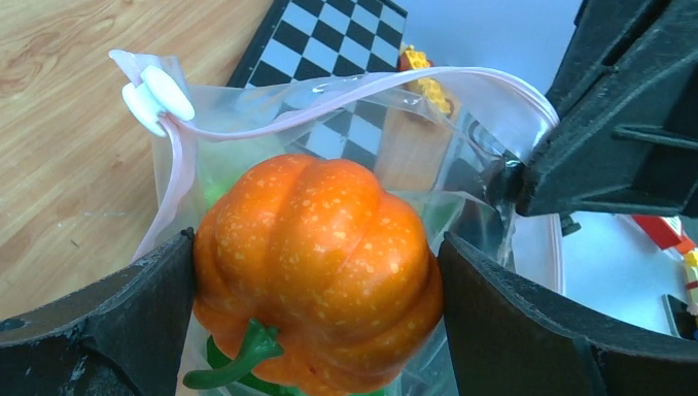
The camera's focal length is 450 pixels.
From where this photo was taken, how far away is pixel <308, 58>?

~45.6 centimeters

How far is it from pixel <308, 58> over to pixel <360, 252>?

~37.8 centimeters

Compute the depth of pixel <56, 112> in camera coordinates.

~33.1 centimeters

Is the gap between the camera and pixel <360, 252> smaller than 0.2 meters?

Yes

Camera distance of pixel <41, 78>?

~33.7 centimeters

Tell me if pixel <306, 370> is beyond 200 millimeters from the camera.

No

